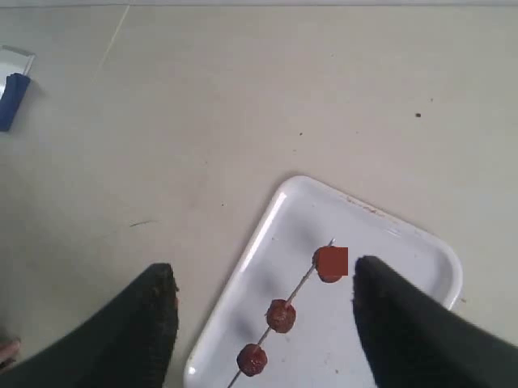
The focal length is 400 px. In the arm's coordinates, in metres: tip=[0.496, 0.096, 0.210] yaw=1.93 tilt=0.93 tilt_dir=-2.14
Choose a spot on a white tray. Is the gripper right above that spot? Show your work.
White tray: pixel (320, 355)
Spot straight below the gripper: (453, 310)
Gap right in the image ≈ -0.110 m
Gap up in the image ≈ -0.037 m
Image right, in the arm's axes = (cos(yaw), sin(yaw)) = (cos(1.93), sin(1.93)) = (-0.352, 0.936)
Image up, in the arm's axes = (-sin(yaw), cos(yaw)) = (-0.936, -0.352)
Move = gap right * image right + gap up * image up = -0.110 * (-0.352, 0.936) + (-0.037) * (-0.936, -0.352) = (0.073, -0.090) m
Target = tip + move = (0.496, 0.096) + (0.073, -0.090) = (0.569, 0.006) m
Length of the move = sqrt(0.073^2 + (-0.090)^2) = 0.116 m
Lined up (within 0.02 m)? 0.116 >= 0.02, so no
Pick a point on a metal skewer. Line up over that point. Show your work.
Metal skewer: pixel (261, 339)
Spot straight below the gripper: (453, 310)
Gap right in the image ≈ -0.169 m
Gap up in the image ≈ -0.025 m
Image right, in the arm's axes = (cos(yaw), sin(yaw)) = (cos(1.93), sin(1.93)) = (-0.352, 0.936)
Image up, in the arm's axes = (-sin(yaw), cos(yaw)) = (-0.936, -0.352)
Move = gap right * image right + gap up * image up = -0.169 * (-0.352, 0.936) + (-0.025) * (-0.936, -0.352) = (0.083, -0.149) m
Target = tip + move = (0.496, 0.096) + (0.083, -0.149) = (0.579, -0.053) m
Length of the move = sqrt(0.083^2 + (-0.149)^2) = 0.171 m
Lined up to begin with (within 0.02 m)? 0.171 >= 0.02, so no
